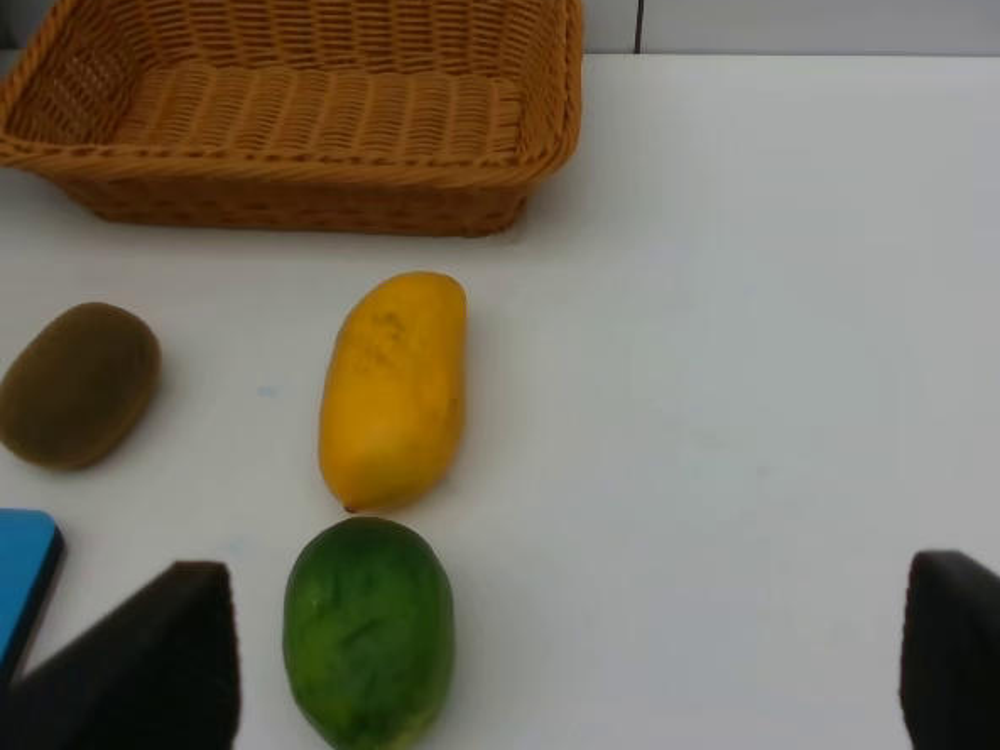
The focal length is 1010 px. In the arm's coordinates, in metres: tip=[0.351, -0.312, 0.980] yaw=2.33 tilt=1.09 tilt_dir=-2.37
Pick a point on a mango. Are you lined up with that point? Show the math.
Mango: pixel (392, 385)
Spot straight below the gripper: below the image
Gap right in the image: about -0.067 m
Gap up in the image: about 0.197 m
Image right, in the arm's axes = (cos(yaw), sin(yaw)) = (cos(2.33), sin(2.33)) = (-0.688, 0.725)
Image up, in the arm's axes = (-sin(yaw), cos(yaw)) = (-0.725, -0.688)
Move = gap right * image right + gap up * image up = -0.067 * (-0.688, 0.725) + 0.197 * (-0.725, -0.688) = (-0.097, -0.184) m
New position = tip + move = (0.351, -0.312) + (-0.097, -0.184) = (0.254, -0.496) m
Distance to move = sqrt((-0.097)^2 + (-0.184)^2) = 0.208 m
Lined up (within 0.02 m)? 0.208 >= 0.02, so no
